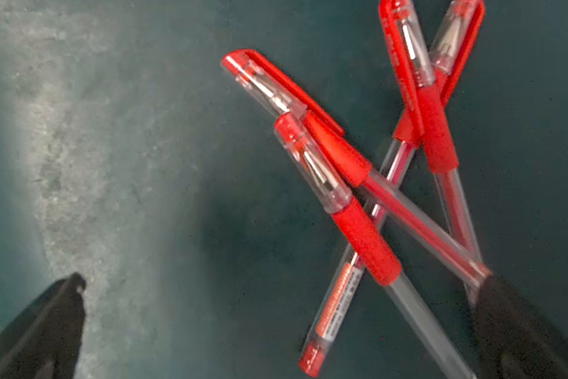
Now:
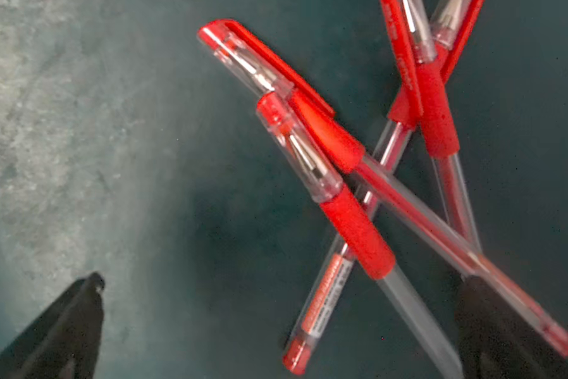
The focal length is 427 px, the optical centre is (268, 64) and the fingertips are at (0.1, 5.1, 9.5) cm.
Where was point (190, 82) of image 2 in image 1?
[214, 105]
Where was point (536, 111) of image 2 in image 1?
[531, 130]
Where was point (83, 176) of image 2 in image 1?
[118, 189]
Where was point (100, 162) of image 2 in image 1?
[134, 177]
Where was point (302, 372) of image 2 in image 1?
[316, 374]
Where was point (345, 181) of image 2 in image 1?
[354, 194]
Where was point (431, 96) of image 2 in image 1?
[432, 116]
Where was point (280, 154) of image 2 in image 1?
[295, 169]
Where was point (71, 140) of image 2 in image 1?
[109, 156]
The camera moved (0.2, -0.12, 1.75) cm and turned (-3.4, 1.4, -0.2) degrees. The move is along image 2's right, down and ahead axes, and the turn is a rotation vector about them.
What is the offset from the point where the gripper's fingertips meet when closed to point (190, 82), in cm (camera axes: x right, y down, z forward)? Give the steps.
Same point in image 1: (214, 105)
Lens distortion: small
Corrected for the turn = (214, 105) rotated by (3.4, -1.4, 0.2) degrees = (203, 79)
Shift in x = 203 − 190 = 13 px
Pixels from centre = 203 − 268 = -65 px
Depth = (focal length × move right − pixels from centre × move ahead) / shift = (427 × 0.2 − (-65) × 1.75) / 13 = (85.4 − (-113.75)) / 13 = 199.15 / 13 = 15.3 cm
Right of the camera = (x − centre x) × depth / focal length = (190 − 268) × 15.3 / 427 = -2.8 cm
Down from the camera = (y − centre y) × depth / focal length = (82 − 64) × 15.3 / 427 = 0.6 cm
From the fingertips = (right, down, depth) − fingertips = (-2.8, 0.6, 15.3) − (0.1, 5.1, 9.5) = (-2.9, -4.5, 5.8) cm
Between the fingers? no
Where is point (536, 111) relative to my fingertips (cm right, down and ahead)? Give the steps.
Same point in image 1: (531, 130)
Lens distortion: small
Corrected for the turn = (531, 130) rotated by (3.4, -1.4, 0.2) degrees = (515, 104)
Shift in x = 515 − 536 = -21 px
Pixels from centre = 515 − 268 = 247 px
Depth = (focal length × move right − pixels from centre × move ahead) / shift = (427 × 0.2 − 247 × 1.75) / (-21) = (85.4 − 432.25) / (-21) = -346.85 / (-21) = 16.5 cm
Right of the camera = (x − centre x) × depth / focal length = (536 − 268) × 16.5 / 427 = 10.4 cm
Down from the camera = (y − centre y) × depth / focal length = (111 − 64) × 16.5 / 427 = 1.8 cm
From the fingertips = (right, down, depth) − fingertips = (10.4, 1.8, 16.5) − (0.1, 5.1, 9.5) = (10.3, -3.3, 7.0) cm
Between the fingers? no
